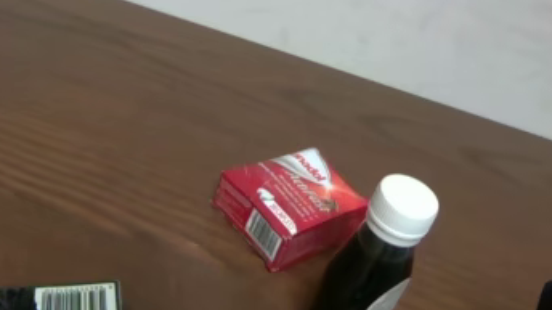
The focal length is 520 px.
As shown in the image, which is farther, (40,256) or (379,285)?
(40,256)

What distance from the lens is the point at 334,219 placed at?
1.120 ft

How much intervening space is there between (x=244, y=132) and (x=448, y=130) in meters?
0.243

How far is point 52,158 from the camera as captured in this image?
14.57 inches

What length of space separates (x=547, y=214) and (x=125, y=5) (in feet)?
1.692

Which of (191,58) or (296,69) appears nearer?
(191,58)

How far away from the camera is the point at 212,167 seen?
410 mm

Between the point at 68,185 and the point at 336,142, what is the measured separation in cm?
24.2

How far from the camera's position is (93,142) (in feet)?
1.299

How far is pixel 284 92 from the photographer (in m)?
0.547

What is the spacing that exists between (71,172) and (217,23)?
0.331m

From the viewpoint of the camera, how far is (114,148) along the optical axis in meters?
0.397

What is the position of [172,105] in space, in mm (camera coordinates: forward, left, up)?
(468, 93, 45)

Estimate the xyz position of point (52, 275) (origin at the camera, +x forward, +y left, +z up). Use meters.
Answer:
(0.292, 0.124, -0.067)

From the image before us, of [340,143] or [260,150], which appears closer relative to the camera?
[260,150]

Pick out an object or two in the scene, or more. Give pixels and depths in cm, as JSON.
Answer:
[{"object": "red box", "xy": [291, 209], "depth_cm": 33.3}, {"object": "bottle", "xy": [369, 270], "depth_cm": 25.8}]

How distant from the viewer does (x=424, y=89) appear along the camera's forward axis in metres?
0.625

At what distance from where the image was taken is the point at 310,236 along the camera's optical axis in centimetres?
33.3
